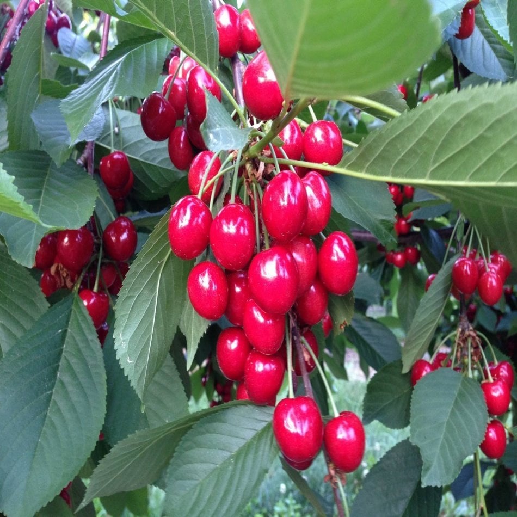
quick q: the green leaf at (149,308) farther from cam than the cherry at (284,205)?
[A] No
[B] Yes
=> [B]
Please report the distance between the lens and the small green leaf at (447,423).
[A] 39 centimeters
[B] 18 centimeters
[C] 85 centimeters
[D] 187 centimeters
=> [A]
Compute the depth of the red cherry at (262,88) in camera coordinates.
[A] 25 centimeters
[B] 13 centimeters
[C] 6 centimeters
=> [A]
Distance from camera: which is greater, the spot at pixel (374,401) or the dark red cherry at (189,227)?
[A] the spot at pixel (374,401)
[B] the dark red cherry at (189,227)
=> [A]
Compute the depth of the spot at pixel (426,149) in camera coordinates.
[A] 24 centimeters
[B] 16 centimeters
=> [A]
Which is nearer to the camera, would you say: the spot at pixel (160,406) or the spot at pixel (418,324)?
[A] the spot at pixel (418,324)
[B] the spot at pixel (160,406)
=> [B]
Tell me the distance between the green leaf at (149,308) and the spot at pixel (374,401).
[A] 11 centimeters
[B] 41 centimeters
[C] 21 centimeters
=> [C]
